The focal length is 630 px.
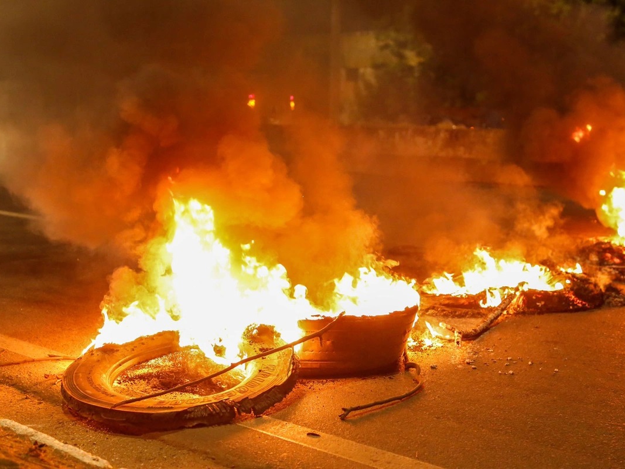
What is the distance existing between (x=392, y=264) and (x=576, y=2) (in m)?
13.4

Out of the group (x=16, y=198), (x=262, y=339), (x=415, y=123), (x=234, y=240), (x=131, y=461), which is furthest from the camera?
(x=415, y=123)

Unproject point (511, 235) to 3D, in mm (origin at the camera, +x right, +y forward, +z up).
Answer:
(3515, 11099, -16)

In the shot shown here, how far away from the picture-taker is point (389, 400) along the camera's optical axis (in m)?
4.65

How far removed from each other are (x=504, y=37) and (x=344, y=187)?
7.51 m

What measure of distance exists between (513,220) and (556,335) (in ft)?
22.2

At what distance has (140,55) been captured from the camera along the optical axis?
7.00 m

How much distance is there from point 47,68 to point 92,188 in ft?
7.17

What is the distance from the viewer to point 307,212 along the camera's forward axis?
7.54 metres

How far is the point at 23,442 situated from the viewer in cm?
389

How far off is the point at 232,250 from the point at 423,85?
20.7 m

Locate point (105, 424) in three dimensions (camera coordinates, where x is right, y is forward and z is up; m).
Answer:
(-1.39, 4.23, -1.27)

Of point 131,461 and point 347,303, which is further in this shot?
point 347,303

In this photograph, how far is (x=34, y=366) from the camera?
17.9ft

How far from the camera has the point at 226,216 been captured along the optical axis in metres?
6.33

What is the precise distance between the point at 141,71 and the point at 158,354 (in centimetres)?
303

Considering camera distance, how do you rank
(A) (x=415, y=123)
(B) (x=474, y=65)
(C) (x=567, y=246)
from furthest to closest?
(A) (x=415, y=123)
(B) (x=474, y=65)
(C) (x=567, y=246)

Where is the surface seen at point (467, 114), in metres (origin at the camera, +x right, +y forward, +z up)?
(5.45, 22.04, 4.21)

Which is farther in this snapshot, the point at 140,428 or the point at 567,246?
the point at 567,246

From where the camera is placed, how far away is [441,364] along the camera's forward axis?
546 centimetres

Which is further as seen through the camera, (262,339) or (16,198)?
(16,198)

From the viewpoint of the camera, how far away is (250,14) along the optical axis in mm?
6831

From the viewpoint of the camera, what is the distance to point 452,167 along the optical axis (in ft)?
63.7
